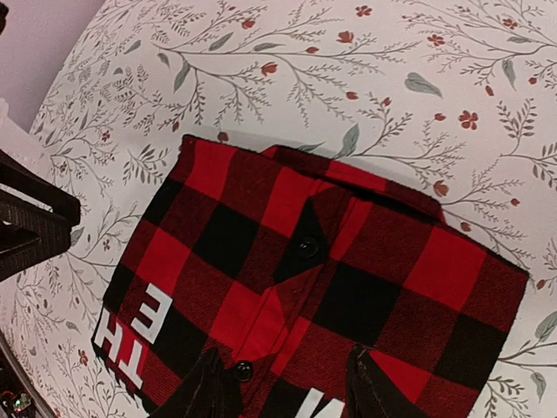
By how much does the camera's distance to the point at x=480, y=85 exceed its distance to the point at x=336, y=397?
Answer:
Approx. 0.043 m.
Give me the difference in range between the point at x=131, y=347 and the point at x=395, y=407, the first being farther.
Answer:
Approx. 0.127 m.
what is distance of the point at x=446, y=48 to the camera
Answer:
Approx. 0.199 m.
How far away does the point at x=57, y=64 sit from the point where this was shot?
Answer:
Approx. 0.414 m.
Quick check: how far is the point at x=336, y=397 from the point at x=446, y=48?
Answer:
Approx. 0.270 m.
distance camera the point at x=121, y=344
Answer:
Approx. 0.188 m.
